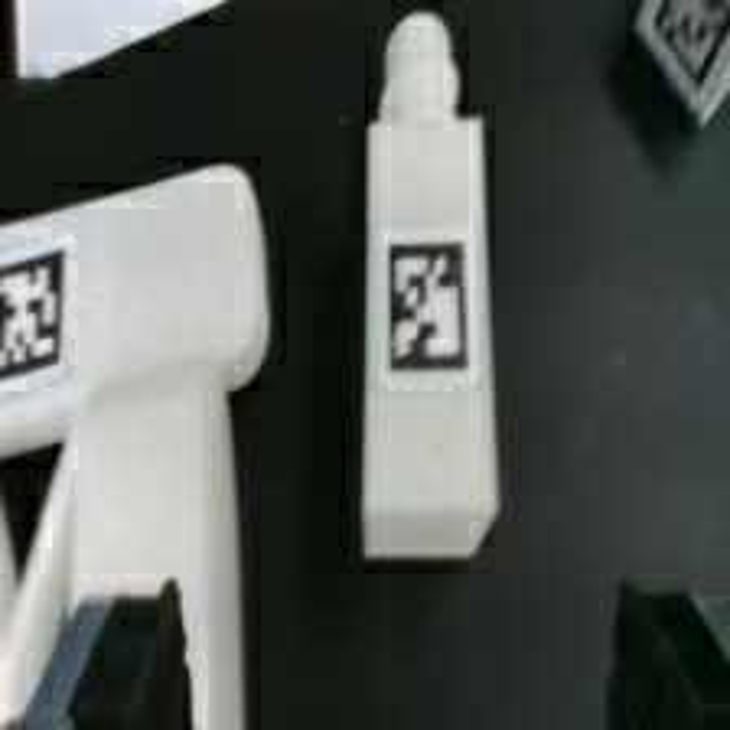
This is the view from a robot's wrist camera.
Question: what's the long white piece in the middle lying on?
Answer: it's lying on a dark, flat surface.

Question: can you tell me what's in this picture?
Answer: a few white plastic-looking parts with black and white square-patterned tags sit on a dark surface, with dark gripper fingers at the bottom edges.

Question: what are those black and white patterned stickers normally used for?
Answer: helping cameras identify and track objects

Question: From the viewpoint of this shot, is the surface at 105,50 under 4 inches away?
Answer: No.

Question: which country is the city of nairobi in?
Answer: nairobi is in kenya.

